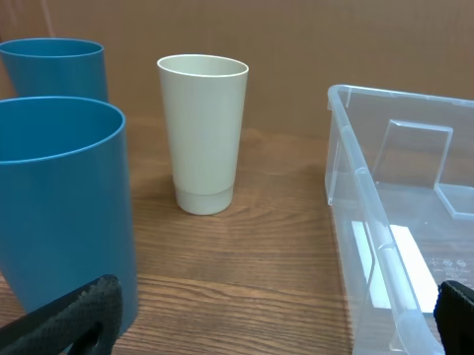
Would taping a card over the right half of the image leave the blue cup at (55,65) mostly uncovered?
Answer: Yes
Relative to the container at (452,168), is steering to the right a move away from or toward it?
Answer: Toward
Suppose the lens faces north horizontally: is the container at (452,168) more to the west or east of the image centre?
Answer: East
